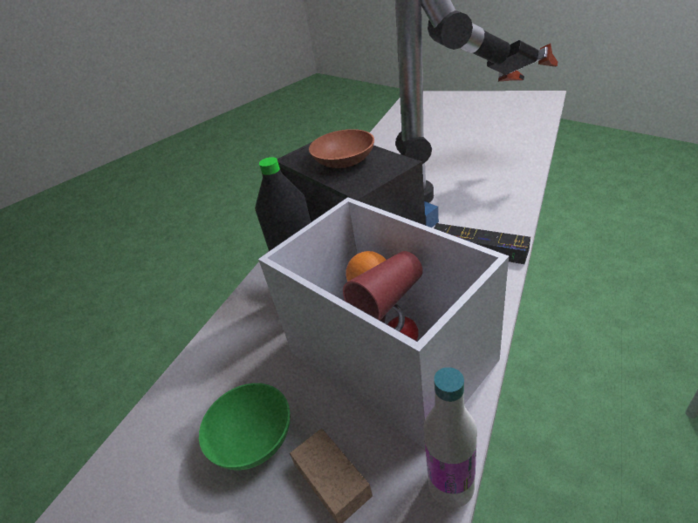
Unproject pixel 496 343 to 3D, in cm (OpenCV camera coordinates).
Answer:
(22.9, 12.8, 70.6)

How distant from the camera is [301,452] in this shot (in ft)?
2.08

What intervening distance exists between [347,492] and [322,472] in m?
0.04

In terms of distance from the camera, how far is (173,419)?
75.3 centimetres

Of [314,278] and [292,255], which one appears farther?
[314,278]

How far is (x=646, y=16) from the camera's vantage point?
226.3 cm

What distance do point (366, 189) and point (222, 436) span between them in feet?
1.57

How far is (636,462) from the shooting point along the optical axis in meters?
1.22

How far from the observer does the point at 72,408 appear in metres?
1.65

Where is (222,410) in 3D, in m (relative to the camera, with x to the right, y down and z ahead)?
(-0.199, 0.234, 0.715)

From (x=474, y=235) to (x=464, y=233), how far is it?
0.02 m

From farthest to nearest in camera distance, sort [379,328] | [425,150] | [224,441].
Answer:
[425,150] > [224,441] > [379,328]

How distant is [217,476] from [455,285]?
0.45 metres

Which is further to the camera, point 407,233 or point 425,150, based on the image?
point 425,150

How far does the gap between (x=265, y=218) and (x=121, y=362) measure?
136.5 centimetres

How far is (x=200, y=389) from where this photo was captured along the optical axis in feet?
2.60

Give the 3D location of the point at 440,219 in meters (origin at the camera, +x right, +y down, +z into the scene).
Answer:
(0.216, -0.100, 1.077)

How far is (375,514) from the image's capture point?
23.29 inches

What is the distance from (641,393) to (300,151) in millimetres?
1231

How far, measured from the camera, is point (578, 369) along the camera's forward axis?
57.67 inches

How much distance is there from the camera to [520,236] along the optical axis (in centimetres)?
92.7

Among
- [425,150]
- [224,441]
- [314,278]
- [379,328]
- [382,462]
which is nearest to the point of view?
[379,328]
